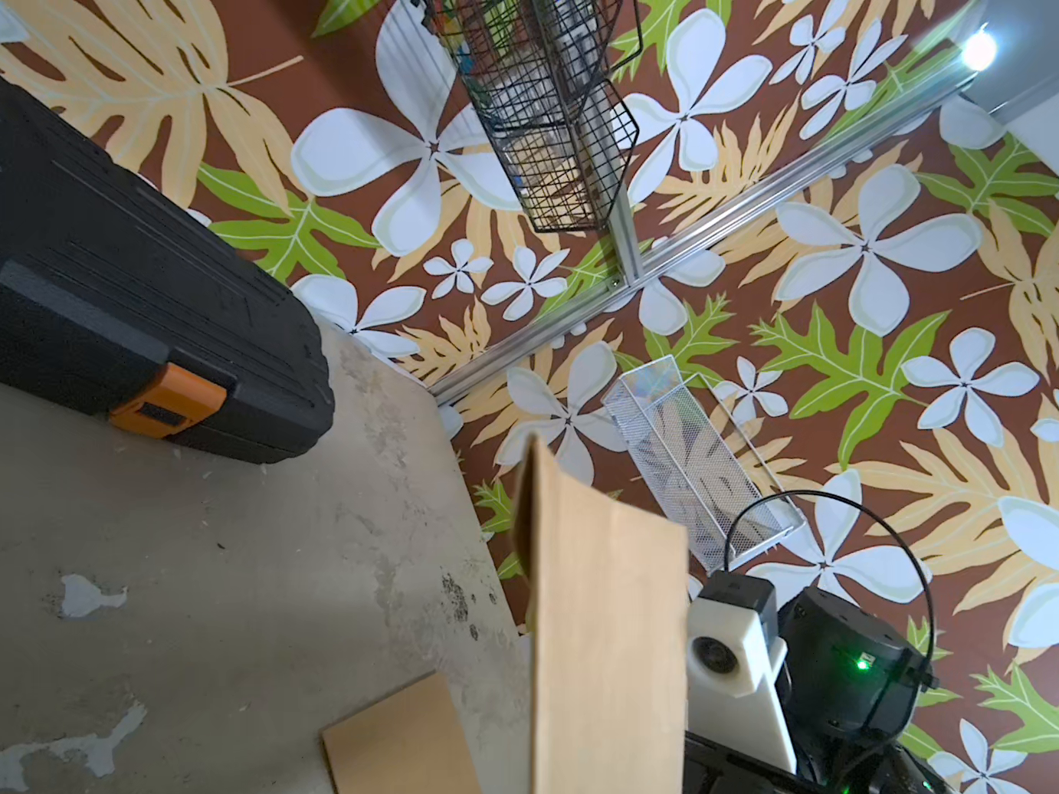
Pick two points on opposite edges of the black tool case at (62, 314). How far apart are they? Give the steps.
True size: about 13.8 cm
Endpoints: (16, 386), (147, 183)
Apparent size = sqrt((147 - 16)^2 + (386 - 183)^2) = 242 px
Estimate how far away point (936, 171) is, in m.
0.746
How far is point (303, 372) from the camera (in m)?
0.384
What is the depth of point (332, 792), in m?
0.324
